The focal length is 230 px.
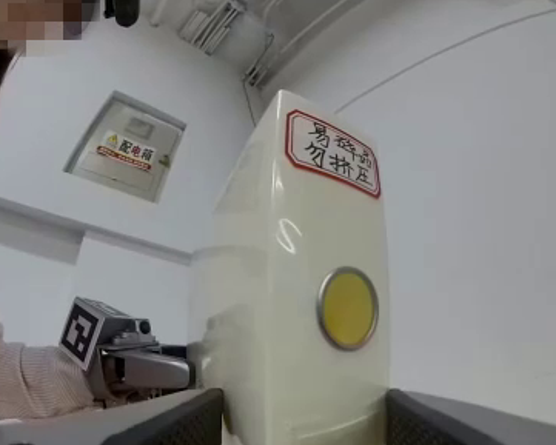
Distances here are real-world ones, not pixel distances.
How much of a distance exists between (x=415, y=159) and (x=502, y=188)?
282 mm

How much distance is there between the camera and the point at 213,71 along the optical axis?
1.642m

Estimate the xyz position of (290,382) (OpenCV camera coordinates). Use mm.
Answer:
(3, 48, 60)

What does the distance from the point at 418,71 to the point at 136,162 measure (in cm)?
131.5

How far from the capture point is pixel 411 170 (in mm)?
663

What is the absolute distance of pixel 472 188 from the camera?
1.634 ft

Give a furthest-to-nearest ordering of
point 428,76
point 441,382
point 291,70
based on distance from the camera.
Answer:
point 291,70 > point 428,76 > point 441,382

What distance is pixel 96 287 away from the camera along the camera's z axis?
2.720 ft

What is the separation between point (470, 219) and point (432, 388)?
1.407 ft

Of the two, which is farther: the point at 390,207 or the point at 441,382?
the point at 390,207

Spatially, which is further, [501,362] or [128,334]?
[501,362]

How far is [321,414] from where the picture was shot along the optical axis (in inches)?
2.30

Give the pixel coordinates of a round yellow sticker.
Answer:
[347,307]

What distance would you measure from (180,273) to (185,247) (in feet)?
0.415

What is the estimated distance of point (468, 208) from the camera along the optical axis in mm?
488

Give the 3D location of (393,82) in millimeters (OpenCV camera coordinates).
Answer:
(456, -600, 861)

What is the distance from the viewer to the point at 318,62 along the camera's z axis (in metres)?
1.407

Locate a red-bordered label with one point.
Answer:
(334, 154)

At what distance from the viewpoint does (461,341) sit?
38.3 cm
